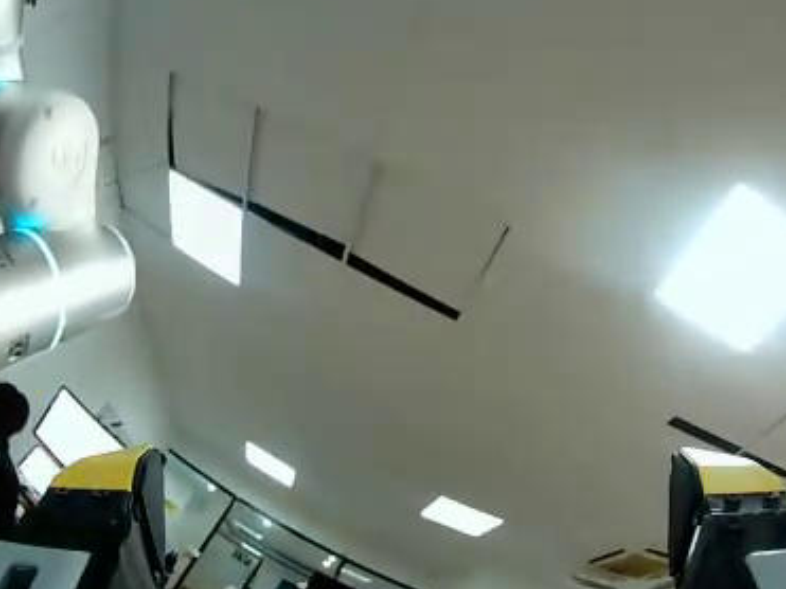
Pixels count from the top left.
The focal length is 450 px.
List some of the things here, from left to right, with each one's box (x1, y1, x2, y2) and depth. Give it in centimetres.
- square ceiling light: [169, 172, 244, 286]; 240.9 cm
- square ceiling light: [246, 441, 297, 487]; 418.4 cm
- square ceiling light: [419, 496, 502, 536]; 333.5 cm

